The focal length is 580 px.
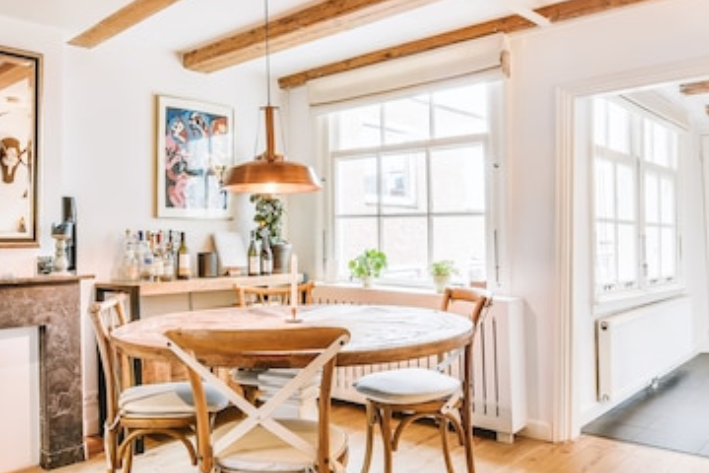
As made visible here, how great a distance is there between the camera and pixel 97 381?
130 inches

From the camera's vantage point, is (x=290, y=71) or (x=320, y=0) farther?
(x=290, y=71)

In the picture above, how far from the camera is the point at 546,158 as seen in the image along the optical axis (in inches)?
143

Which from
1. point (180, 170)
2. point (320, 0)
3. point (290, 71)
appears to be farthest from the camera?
point (290, 71)

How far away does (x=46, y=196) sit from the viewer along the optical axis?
308 centimetres

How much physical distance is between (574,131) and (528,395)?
158cm

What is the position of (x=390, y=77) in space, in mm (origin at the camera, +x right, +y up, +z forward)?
(229, 1098, 4179)

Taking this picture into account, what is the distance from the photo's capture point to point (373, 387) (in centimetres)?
251

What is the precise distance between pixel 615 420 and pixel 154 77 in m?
3.79

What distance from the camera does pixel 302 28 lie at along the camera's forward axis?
11.1ft

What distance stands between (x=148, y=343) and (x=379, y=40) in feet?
9.26

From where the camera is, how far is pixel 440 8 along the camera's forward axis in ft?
11.4

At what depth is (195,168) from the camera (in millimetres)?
4041

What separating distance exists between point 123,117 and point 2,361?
167 cm

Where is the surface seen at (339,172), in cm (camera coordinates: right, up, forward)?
(-14, 50, 465)

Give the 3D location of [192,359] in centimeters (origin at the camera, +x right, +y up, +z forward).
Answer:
(-50, -38, 171)

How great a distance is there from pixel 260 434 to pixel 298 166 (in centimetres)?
104

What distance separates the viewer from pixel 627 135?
15.8 ft

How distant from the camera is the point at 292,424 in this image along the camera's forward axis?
1.98 meters

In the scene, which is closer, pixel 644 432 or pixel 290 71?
pixel 644 432

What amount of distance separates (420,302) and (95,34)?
2542mm

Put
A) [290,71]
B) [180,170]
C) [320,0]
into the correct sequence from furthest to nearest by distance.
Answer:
[290,71]
[180,170]
[320,0]

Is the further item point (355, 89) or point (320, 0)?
point (355, 89)
